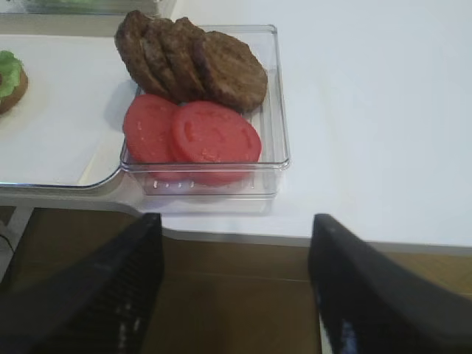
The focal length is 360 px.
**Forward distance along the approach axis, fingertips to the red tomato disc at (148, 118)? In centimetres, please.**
Approx. 19.6 centimetres

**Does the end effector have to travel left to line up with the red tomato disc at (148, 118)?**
Yes

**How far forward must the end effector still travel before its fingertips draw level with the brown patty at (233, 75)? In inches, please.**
Approx. 10.3 inches

